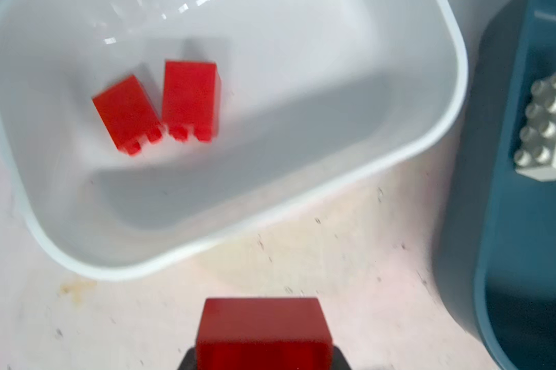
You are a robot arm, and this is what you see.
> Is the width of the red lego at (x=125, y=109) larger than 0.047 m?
no
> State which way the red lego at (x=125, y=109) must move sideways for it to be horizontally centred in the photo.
right
